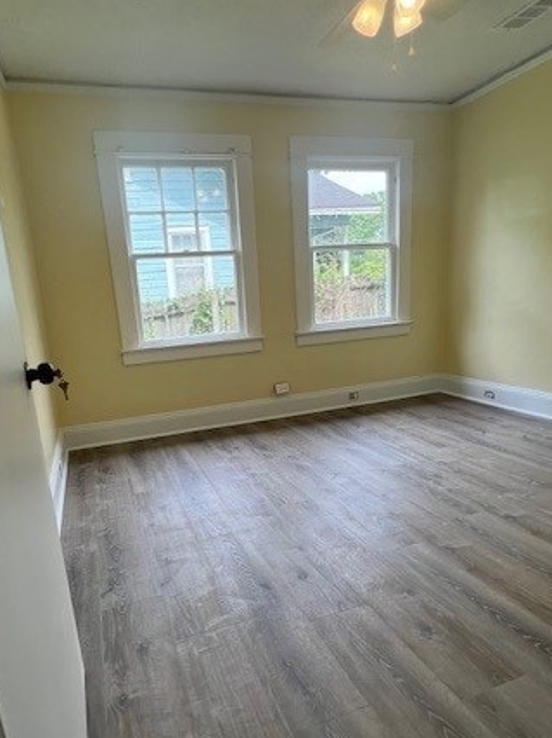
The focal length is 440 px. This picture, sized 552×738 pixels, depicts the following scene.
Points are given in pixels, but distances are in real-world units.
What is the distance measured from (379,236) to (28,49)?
9.63 ft

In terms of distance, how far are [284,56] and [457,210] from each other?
2101 mm

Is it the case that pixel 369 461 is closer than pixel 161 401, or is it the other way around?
pixel 369 461

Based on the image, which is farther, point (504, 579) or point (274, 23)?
point (274, 23)

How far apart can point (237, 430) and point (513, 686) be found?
104 inches

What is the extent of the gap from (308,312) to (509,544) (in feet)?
8.19

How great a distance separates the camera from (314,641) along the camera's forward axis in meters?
1.41

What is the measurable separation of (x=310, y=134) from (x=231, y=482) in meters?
2.87

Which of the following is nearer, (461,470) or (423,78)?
(461,470)

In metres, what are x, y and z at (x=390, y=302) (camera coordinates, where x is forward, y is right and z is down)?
(4.38, 1.03, -0.59)

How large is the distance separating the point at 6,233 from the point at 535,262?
364cm

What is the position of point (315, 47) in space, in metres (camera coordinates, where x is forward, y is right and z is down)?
(2.99, 0.21, -1.95)

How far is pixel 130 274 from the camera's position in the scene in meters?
3.39

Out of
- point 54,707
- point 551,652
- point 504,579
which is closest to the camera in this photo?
point 54,707

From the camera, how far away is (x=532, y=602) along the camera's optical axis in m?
1.61

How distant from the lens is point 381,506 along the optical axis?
2.33 m

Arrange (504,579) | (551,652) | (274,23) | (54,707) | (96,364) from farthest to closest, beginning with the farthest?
1. (96,364)
2. (274,23)
3. (504,579)
4. (551,652)
5. (54,707)

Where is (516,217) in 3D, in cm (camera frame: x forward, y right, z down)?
(384, 184, -114)

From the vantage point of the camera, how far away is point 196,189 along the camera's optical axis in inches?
140

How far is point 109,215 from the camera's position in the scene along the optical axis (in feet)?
10.7

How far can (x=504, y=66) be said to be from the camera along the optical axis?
12.1 ft

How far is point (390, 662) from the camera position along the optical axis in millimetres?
1329

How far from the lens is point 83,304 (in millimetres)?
3278
